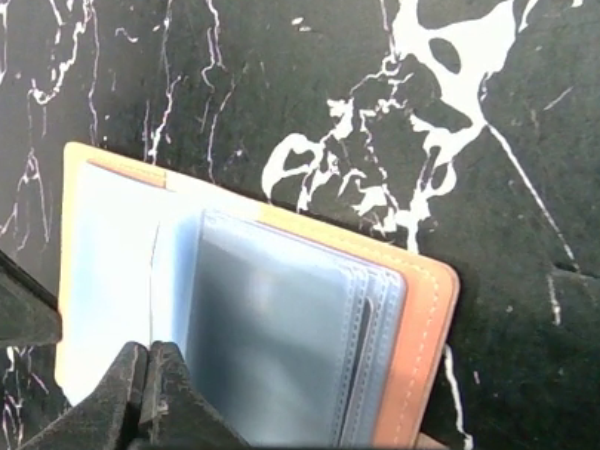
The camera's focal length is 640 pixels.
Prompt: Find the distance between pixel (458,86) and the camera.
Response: 14.5 cm, roughly.

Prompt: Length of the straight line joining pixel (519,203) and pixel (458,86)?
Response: ~2.8 cm

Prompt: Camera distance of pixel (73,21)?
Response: I'd estimate 24.1 cm.

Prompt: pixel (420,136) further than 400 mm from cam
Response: Nope.

